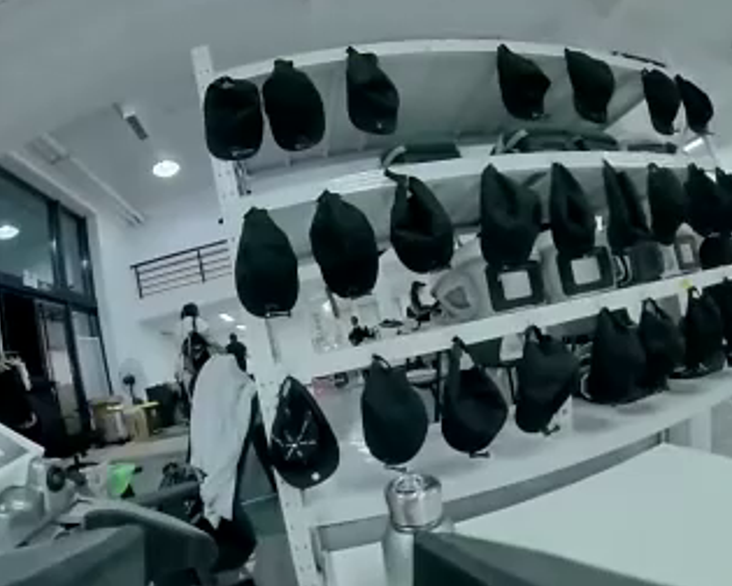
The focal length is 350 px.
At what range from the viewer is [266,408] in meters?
0.744

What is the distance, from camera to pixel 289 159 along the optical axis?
1413mm

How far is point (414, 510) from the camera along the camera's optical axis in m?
0.273

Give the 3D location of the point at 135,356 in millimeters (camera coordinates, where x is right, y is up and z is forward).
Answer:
(-4129, -1065, 5387)

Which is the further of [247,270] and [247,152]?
[247,152]

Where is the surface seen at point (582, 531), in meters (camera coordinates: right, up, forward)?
(0.283, -0.271, 0.358)

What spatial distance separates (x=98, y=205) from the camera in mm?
5341

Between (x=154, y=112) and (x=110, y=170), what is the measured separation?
1.499m

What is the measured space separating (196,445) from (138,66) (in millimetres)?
1902

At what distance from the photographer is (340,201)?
78.7cm

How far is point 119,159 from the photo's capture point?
179.49 inches

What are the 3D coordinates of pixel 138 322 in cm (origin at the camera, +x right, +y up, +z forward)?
(-419.1, -42.8, 562.9)

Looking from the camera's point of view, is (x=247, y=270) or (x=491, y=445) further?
(x=491, y=445)

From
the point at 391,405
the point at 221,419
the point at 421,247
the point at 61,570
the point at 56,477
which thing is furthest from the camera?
the point at 221,419

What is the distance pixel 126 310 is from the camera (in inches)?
217.82

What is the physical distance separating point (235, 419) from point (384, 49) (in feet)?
4.176

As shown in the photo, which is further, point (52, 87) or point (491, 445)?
point (52, 87)

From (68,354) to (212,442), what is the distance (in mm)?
4791

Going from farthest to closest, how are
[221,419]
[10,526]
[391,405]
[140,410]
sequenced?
[140,410] → [221,419] → [391,405] → [10,526]

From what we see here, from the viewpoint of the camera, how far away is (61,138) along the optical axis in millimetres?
3570

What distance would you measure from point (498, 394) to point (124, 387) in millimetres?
6127

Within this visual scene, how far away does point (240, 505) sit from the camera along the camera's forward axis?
3.381ft

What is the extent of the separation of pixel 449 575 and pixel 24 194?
6439mm
